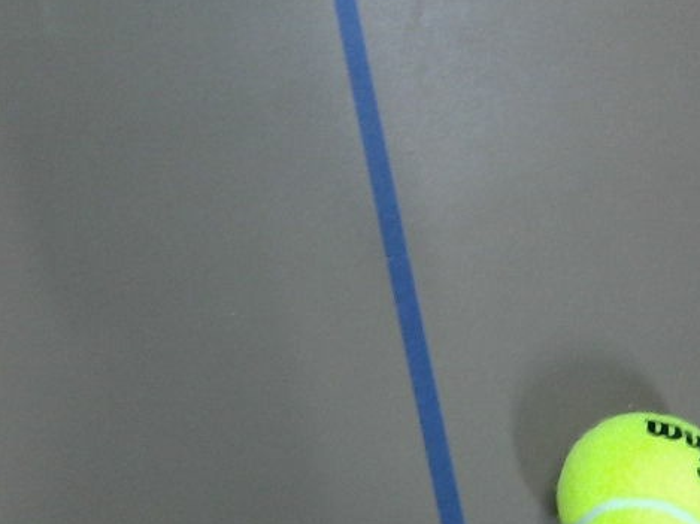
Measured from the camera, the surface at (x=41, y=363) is 0.324 meters away.
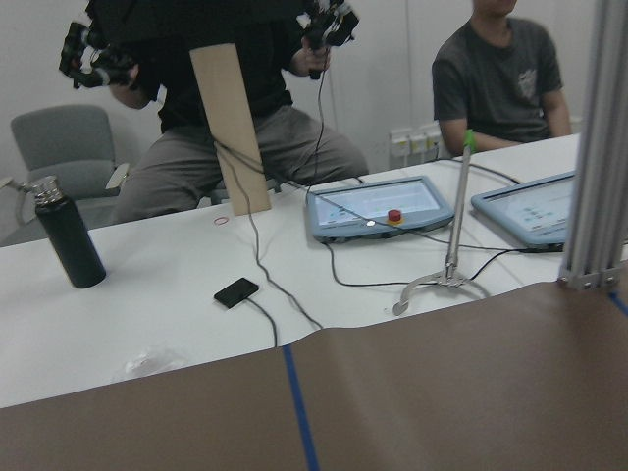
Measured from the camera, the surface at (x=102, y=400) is 0.483 meters away.
